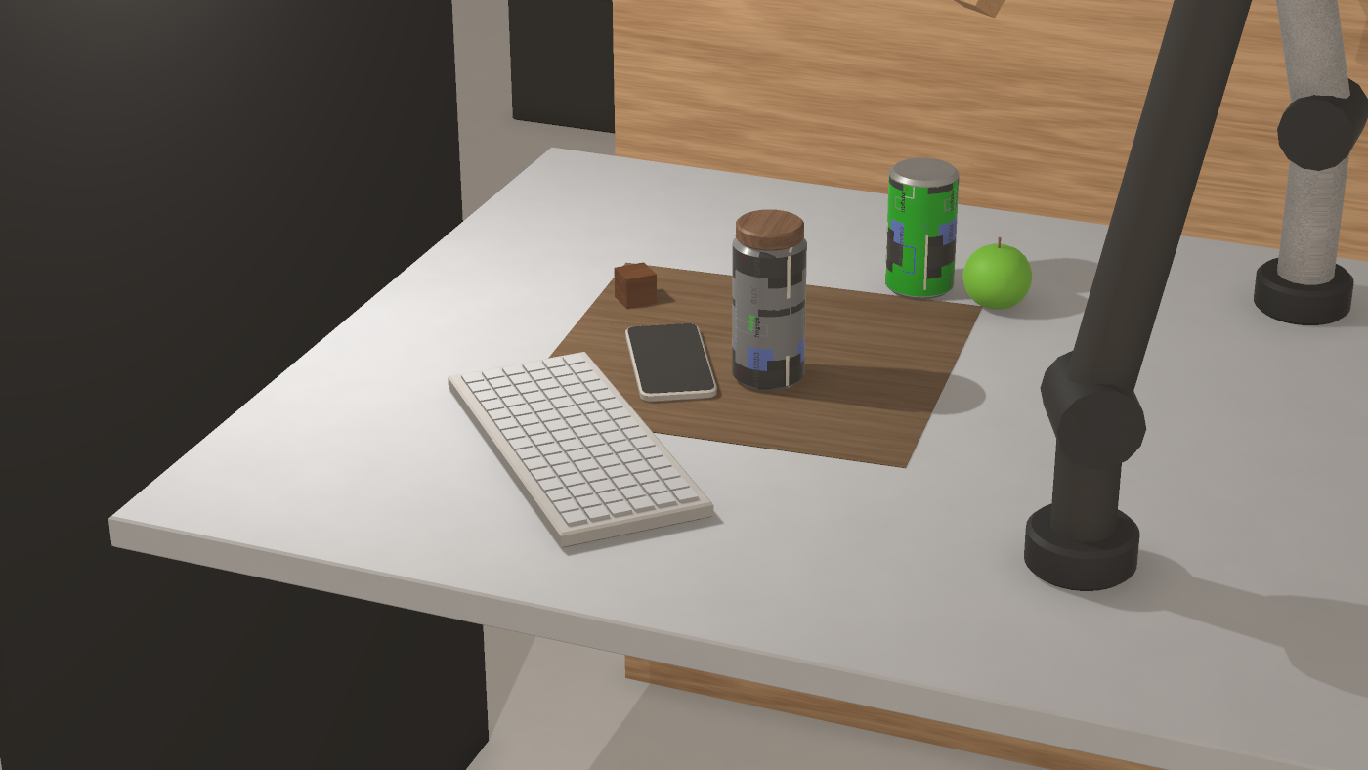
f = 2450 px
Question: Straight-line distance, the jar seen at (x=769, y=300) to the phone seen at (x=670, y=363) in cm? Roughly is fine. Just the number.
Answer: 13

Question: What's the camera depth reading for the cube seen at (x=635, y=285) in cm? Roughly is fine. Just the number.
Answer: 231

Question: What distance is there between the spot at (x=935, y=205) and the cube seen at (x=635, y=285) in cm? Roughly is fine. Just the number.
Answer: 29

